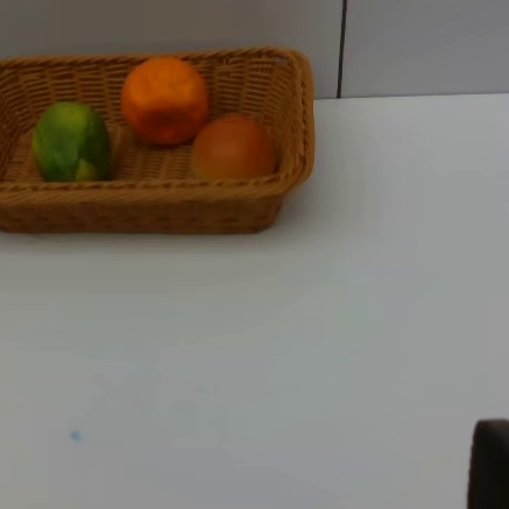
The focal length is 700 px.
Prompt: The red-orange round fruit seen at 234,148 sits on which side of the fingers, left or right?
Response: right

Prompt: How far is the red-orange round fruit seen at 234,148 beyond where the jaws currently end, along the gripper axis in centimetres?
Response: 42.9

